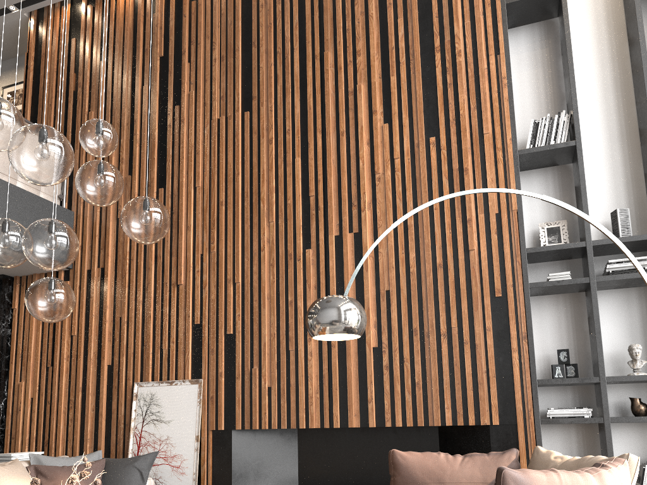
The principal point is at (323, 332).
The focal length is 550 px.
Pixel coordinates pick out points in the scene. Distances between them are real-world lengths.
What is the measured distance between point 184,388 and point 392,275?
6.89 ft

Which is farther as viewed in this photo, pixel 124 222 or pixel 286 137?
pixel 286 137

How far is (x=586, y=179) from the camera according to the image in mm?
4547

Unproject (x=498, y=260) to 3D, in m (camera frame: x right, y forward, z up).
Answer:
(1.33, 4.20, 0.55)

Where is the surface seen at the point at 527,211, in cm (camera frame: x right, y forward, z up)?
(173, 467, 102)

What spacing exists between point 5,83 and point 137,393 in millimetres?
4841

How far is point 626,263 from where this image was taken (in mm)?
4123

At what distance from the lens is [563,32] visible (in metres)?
4.49

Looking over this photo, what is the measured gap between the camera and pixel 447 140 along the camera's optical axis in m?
4.49

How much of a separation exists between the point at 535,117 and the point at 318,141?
6.17ft

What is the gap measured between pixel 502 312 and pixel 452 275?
1.55 feet

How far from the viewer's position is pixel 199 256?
5124 mm

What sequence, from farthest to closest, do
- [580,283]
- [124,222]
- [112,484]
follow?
[112,484] → [580,283] → [124,222]

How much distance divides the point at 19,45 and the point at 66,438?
5.00m

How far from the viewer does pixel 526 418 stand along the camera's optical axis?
400 cm

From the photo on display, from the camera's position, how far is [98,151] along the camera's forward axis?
247 cm

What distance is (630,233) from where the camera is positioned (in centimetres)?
419

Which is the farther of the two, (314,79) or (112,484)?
(314,79)

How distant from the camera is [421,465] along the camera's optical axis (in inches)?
125

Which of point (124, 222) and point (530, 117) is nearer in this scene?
point (124, 222)

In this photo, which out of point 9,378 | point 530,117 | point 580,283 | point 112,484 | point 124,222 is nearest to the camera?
point 124,222

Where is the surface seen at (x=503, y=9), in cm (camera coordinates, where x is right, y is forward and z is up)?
(151, 464, 271)

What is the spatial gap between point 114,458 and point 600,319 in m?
4.15
